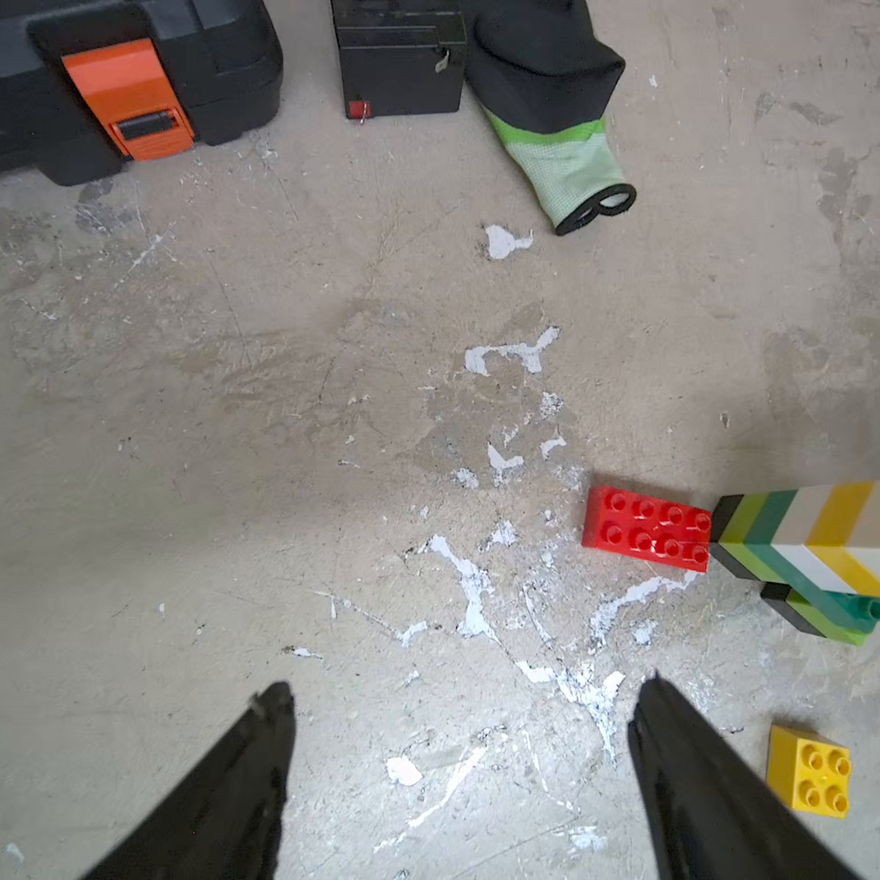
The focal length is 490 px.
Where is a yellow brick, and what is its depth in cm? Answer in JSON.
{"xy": [812, 765], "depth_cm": 25.6}
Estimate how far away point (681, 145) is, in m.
0.34
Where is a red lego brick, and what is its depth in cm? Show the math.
Location: (640, 526)
Opposite edges: (587, 514), (708, 542)
Apparent size = √((708 - 587)² + (542 - 514)²) = 124 px
Real size ≈ 6.8 cm
Distance = focal length × real size / apparent size = 490 × 6.8 / 124 = 26.9 cm
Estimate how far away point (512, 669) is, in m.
0.26
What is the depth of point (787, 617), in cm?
28.5
